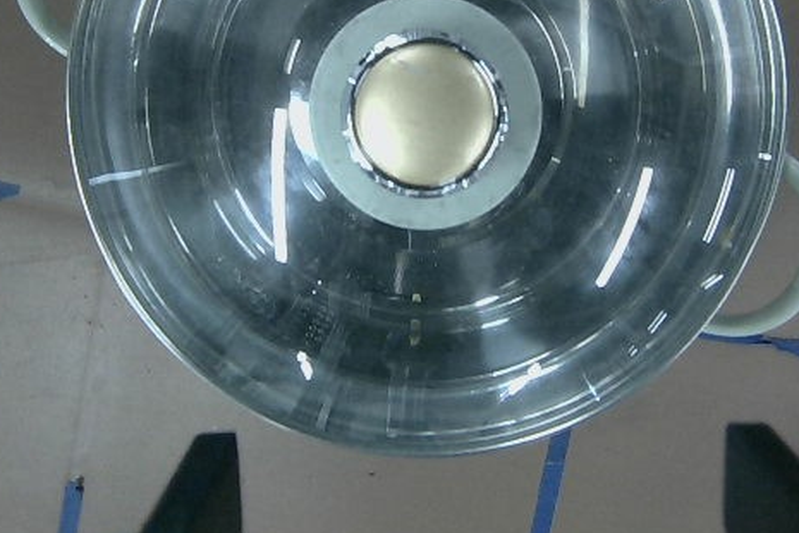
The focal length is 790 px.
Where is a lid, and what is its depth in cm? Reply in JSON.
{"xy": [426, 69], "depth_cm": 20.9}
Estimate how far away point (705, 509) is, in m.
0.414
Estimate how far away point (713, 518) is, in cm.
41.4
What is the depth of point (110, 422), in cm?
41.6
